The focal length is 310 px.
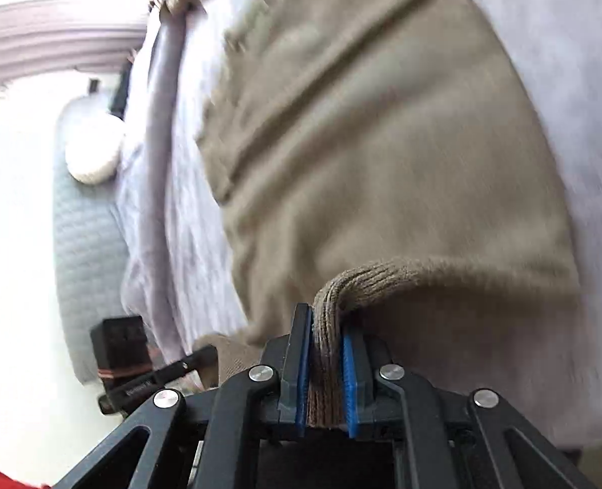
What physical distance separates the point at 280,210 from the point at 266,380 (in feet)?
0.766

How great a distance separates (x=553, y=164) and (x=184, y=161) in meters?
0.643

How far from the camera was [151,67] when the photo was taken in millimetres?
670

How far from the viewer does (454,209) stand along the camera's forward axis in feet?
0.510

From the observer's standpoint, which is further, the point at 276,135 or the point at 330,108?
the point at 276,135

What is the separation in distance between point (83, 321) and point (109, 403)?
119.1cm

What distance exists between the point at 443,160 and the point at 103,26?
2.348 m

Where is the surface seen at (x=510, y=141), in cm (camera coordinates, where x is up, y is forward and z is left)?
(5.1, 12.1, -10.3)

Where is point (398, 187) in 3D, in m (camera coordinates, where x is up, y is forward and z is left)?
(0.036, 0.188, -0.062)

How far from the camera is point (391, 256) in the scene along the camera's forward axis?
0.625 feet

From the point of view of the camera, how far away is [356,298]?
0.343 ft

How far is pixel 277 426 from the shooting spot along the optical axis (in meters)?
0.066

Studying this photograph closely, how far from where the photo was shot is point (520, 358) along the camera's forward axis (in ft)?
0.405

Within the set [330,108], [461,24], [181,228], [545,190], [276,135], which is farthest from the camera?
[181,228]

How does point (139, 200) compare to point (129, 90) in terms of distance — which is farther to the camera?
point (129, 90)

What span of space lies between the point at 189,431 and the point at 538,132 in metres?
0.177

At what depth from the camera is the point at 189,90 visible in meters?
0.559

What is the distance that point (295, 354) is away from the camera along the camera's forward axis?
0.087 meters

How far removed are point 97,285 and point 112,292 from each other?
9.0 cm

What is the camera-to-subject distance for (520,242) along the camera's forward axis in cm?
12.2

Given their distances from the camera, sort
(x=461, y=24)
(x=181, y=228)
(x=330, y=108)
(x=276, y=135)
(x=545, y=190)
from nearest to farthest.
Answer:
1. (x=545, y=190)
2. (x=461, y=24)
3. (x=330, y=108)
4. (x=276, y=135)
5. (x=181, y=228)

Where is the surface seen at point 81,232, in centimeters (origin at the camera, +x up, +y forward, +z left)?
(5.0, 125.3, 109.5)

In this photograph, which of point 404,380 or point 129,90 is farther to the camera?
point 129,90
